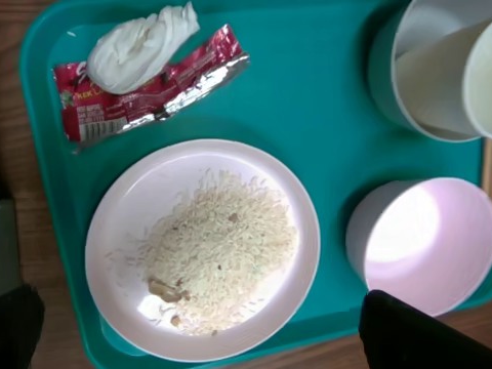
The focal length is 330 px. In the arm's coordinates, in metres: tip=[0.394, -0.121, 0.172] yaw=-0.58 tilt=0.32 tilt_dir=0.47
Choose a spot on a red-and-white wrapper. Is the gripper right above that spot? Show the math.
Red-and-white wrapper: pixel (172, 93)
Spot straight below the gripper: (166, 192)
Offset right in the picture ~ 0.004 m
Offset up in the picture ~ 0.072 m
Picture right, in the arm's axes = (cos(yaw), sin(yaw)) = (cos(-0.58), sin(-0.58)) = (0.836, -0.548)
Picture up, in the arm's axes = (-sin(yaw), cos(yaw)) = (0.548, 0.836)
Move = offset right * picture right + offset up * picture up = 0.004 * (0.836, -0.548) + 0.072 * (0.548, 0.836) = (0.043, 0.058) m
Target = tip + move = (0.394, -0.121) + (0.043, 0.058) = (0.437, -0.063) m
Distance to move = sqrt(0.043**2 + 0.058**2) = 0.072 m
Lined up (within 0.02 m)? 0.072 >= 0.02, so no
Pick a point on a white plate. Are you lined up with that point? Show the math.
White plate: pixel (131, 206)
Spot straight below the gripper: (166, 192)
Offset right in the picture ~ -0.026 m
Offset up in the picture ~ -0.010 m
Picture right, in the arm's axes = (cos(yaw), sin(yaw)) = (cos(-0.58), sin(-0.58)) = (0.836, -0.548)
Picture up, in the arm's axes = (-sin(yaw), cos(yaw)) = (0.548, 0.836)
Move = offset right * picture right + offset up * picture up = -0.026 * (0.836, -0.548) + (-0.010) * (0.548, 0.836) = (-0.027, 0.006) m
Target = tip + move = (0.394, -0.121) + (-0.027, 0.006) = (0.367, -0.115) m
Distance to move = sqrt((-0.027)**2 + 0.006**2) = 0.028 m
Lined up (within 0.02 m)? 0.028 >= 0.02, so no
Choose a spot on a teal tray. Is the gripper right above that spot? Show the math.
Teal tray: pixel (315, 134)
Spot straight below the gripper: (166, 192)
Offset right in the picture ~ 0.126 m
Offset up in the picture ~ 0.045 m
Picture right, in the arm's axes = (cos(yaw), sin(yaw)) = (cos(-0.58), sin(-0.58)) = (0.836, -0.548)
Picture up, in the arm's axes = (-sin(yaw), cos(yaw)) = (0.548, 0.836)
Move = offset right * picture right + offset up * picture up = 0.126 * (0.836, -0.548) + 0.045 * (0.548, 0.836) = (0.130, -0.031) m
Target = tip + move = (0.394, -0.121) + (0.130, -0.031) = (0.524, -0.152) m
Distance to move = sqrt(0.130**2 + (-0.031)**2) = 0.134 m
Lined up (within 0.02 m)? 0.134 >= 0.02, so no
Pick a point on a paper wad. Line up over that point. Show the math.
Paper wad: pixel (142, 47)
Spot straight below the gripper: (166, 192)
Offset right in the picture ~ -0.016 m
Offset up in the picture ~ 0.101 m
Picture right, in the arm's axes = (cos(yaw), sin(yaw)) = (cos(-0.58), sin(-0.58)) = (0.836, -0.548)
Picture up, in the arm's axes = (-sin(yaw), cos(yaw)) = (0.548, 0.836)
Move = offset right * picture right + offset up * picture up = -0.016 * (0.836, -0.548) + 0.101 * (0.548, 0.836) = (0.042, 0.093) m
Target = tip + move = (0.394, -0.121) + (0.042, 0.093) = (0.436, -0.028) m
Distance to move = sqrt(0.042**2 + 0.093**2) = 0.102 m
Lined up before the move (within 0.02 m)? 0.102 >= 0.02, so no
